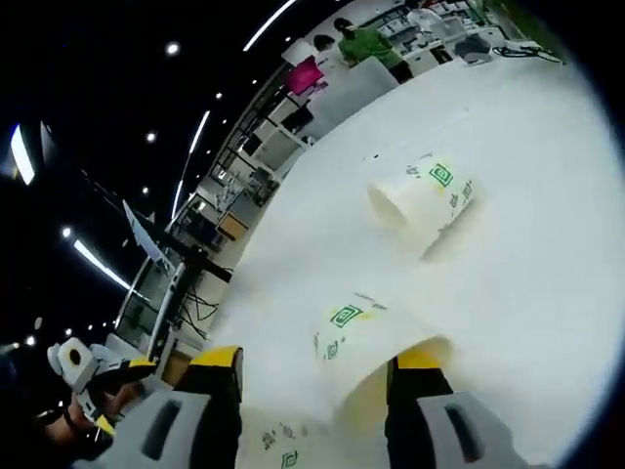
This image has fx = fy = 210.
> Compute the depth of pixel [296, 341] in camera coordinates. In meters, please. Reply in plain English.
Estimated at 0.219 meters.
> Now find how far pixel [296, 341] is from pixel [270, 191]. In meters, please. Reply in plain English.
~5.282 meters
> Find which of pixel [172, 198] and pixel [340, 166] lies farther from the camera. Reply in plain English.
Probably pixel [172, 198].
> which one is more distant pixel [270, 191] or pixel [238, 302]
Reply in plain English.
Pixel [270, 191] sits farther back.
> I'm wondering how far pixel [426, 135] is from pixel [233, 237]. In meters, please. Reply in plain English.
Around 5.131 meters.
> Does the camera see pixel [426, 135] from a shorter distance than pixel [233, 237]?
Yes.
